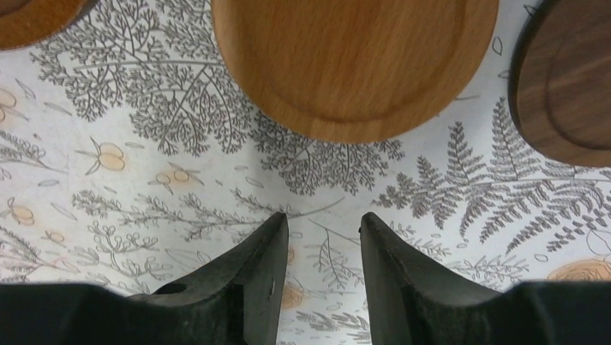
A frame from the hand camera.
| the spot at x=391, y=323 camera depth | 7.8cm. |
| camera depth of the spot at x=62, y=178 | 17.5cm. |
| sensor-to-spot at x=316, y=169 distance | 16.4cm. |
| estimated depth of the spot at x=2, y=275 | 22.7cm. |
